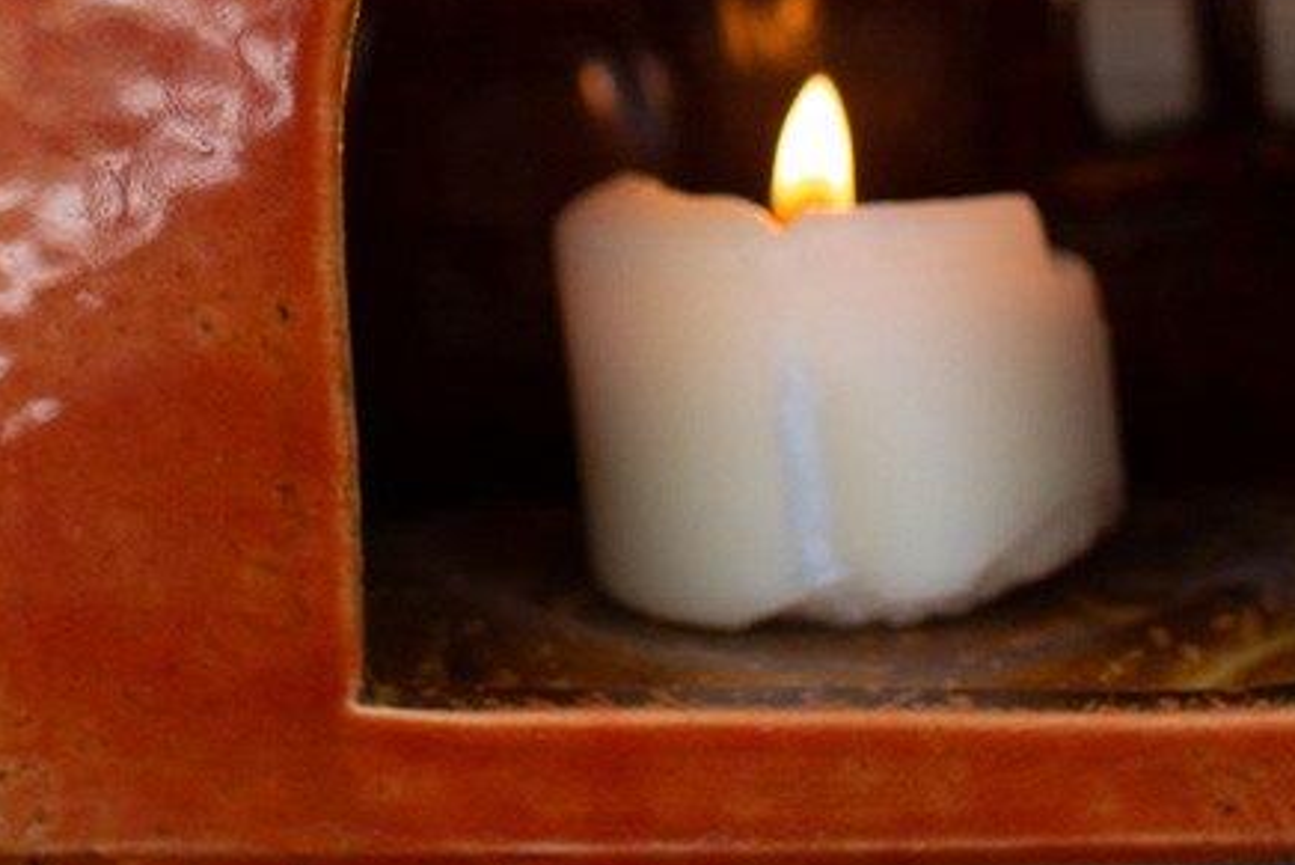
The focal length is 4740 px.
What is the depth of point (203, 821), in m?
0.292
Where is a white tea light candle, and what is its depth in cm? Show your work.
Position in the image: (827, 393)
Edges: (568, 358), (1118, 444)
Apparent size = √((1118 - 568)² + (444 - 358)²) = 557 px
Physical size ≈ 3.7 cm
Depth = focal length × physical size / apparent size = 4740 × 3.7 / 557 = 31.5 cm
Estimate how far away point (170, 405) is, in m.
0.292
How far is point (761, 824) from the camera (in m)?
0.291
